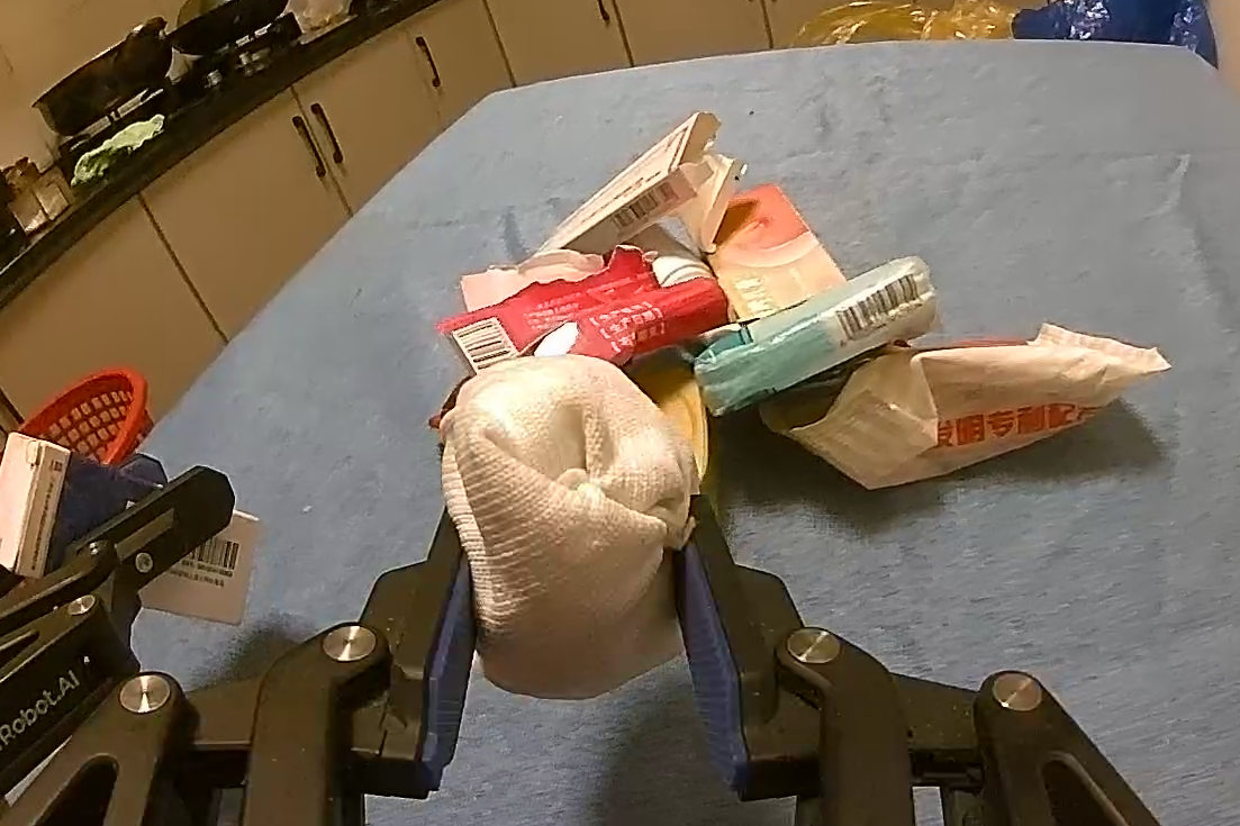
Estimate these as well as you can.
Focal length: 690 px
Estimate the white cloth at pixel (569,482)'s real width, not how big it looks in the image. About 1.4 in
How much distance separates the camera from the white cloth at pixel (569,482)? About 4.0 in
